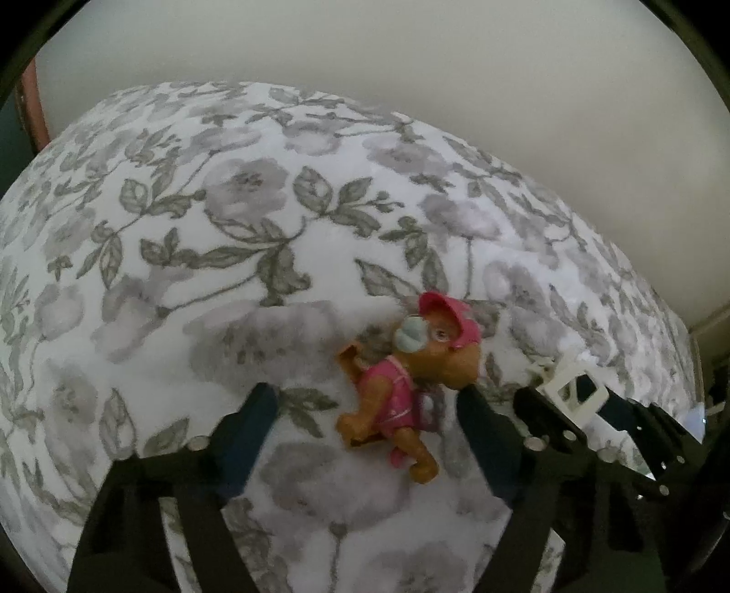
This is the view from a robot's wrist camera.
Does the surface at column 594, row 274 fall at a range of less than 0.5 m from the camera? yep
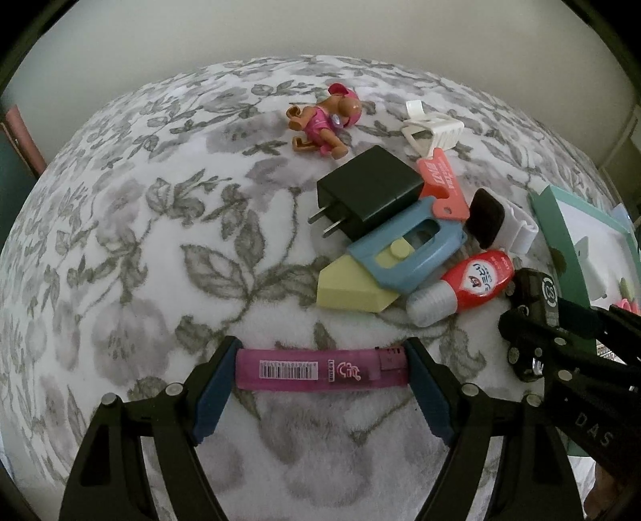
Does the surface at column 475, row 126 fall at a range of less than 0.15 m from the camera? nope
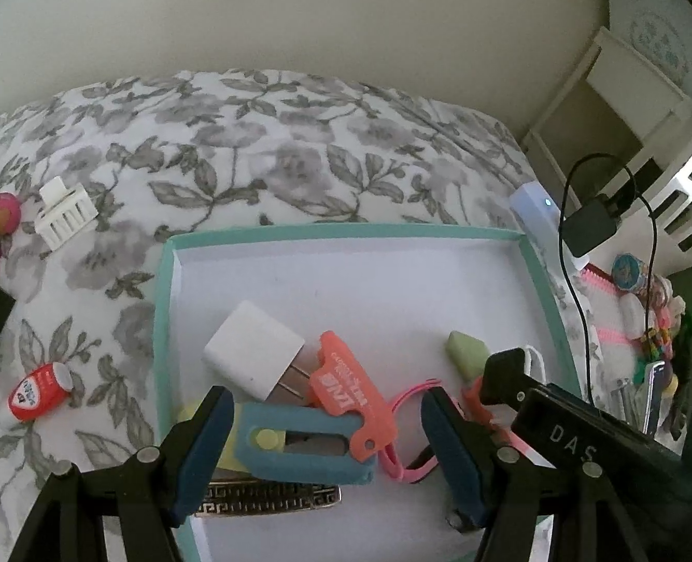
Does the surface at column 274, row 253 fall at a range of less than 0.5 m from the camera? yep
